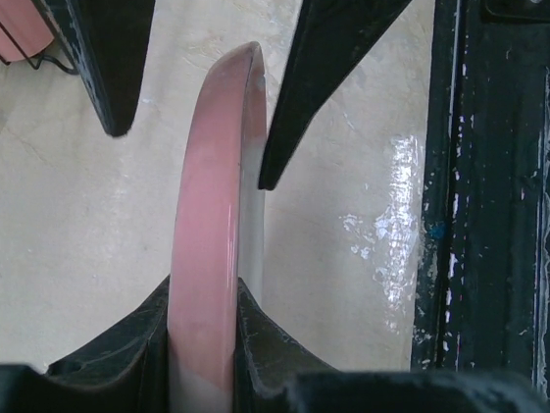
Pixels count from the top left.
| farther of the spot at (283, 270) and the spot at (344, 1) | the spot at (283, 270) |
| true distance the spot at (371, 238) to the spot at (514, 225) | 10.4 centimetres |
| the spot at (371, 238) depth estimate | 32.9 centimetres |
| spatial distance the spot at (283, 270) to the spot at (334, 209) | 6.1 centimetres |
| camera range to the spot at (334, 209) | 33.2 centimetres |
